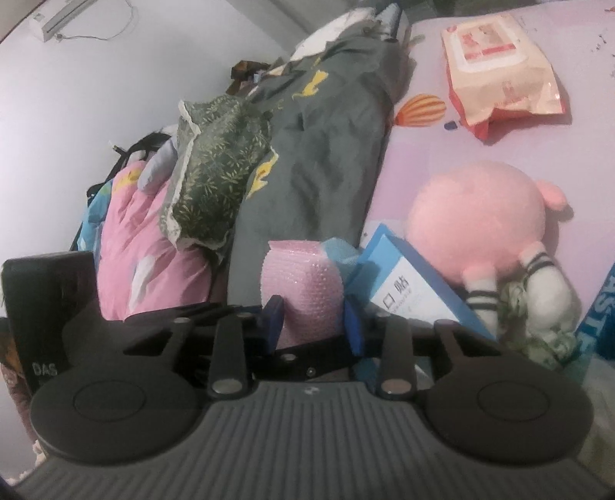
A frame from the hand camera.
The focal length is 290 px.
Input: Give me the range from the camera to pixel (499, 66). (Unit: cm)
Output: 19.0 cm.
Input: How far is pixel (186, 417) from where the picture was taken? (Unit: cm)
Output: 4.4 cm.
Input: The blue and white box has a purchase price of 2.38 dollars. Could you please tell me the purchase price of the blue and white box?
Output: The purchase price of the blue and white box is 2.38 dollars.
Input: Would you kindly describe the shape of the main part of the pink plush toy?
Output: The main part of the plush toy is rounded, like a ball.
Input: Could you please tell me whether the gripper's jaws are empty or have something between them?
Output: Something is between them
Input: Work out how far pixel (303, 260) is from the blue box at pixel (404, 285). (Unit: cm)
Output: 5.4 cm.
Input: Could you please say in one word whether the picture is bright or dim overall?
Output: Dim
